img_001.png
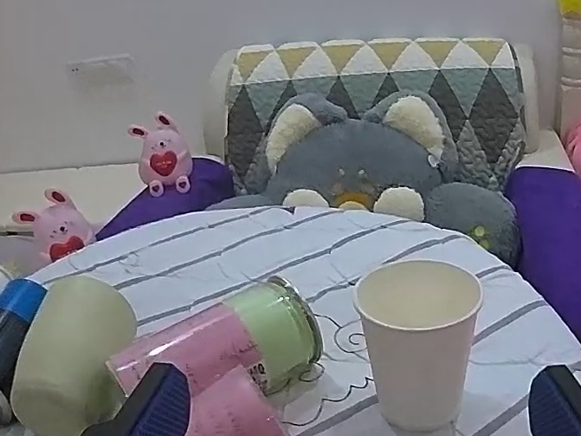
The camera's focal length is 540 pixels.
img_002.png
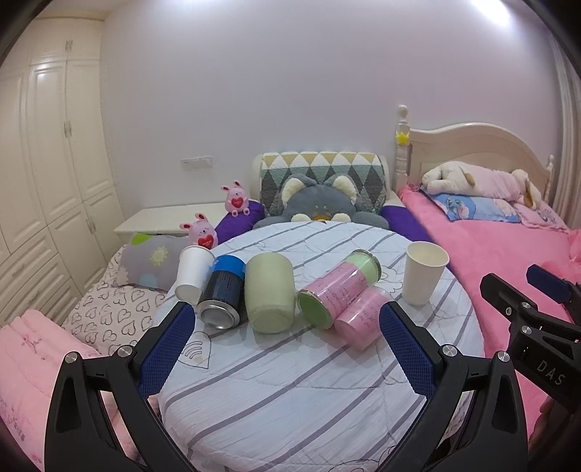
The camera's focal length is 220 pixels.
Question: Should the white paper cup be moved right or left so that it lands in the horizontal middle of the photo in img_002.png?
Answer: left

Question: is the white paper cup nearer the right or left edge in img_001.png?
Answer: right

